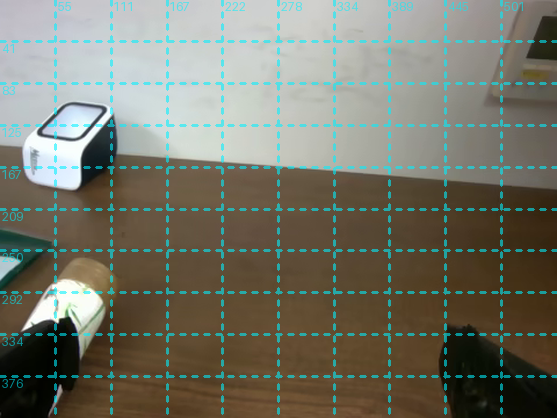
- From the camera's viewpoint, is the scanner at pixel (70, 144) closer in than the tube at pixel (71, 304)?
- no
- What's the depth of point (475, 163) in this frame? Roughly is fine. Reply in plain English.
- 637 millimeters from the camera.
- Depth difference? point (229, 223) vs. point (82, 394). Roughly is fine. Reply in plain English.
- Something like 214 millimeters.
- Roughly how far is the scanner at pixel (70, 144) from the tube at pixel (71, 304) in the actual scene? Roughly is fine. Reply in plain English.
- They're about 290 millimeters apart.
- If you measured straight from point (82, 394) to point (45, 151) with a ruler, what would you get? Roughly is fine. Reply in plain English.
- My estimate is 347 millimeters.
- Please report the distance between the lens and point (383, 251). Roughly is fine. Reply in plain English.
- Depth: 446 millimeters.
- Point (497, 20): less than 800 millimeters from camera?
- yes
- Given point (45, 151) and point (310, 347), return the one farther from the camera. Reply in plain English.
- Point (45, 151) is the farther one.
